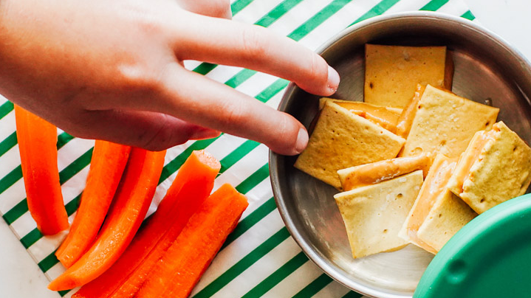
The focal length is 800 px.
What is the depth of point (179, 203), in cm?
33.2
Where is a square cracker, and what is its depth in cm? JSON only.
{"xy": [344, 144], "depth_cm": 32.3}
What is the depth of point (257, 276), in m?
0.338
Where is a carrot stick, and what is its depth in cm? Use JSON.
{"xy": [150, 240], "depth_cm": 33.6}
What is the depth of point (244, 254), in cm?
33.8
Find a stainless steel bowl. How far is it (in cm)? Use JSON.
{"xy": [470, 80], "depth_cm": 33.6}
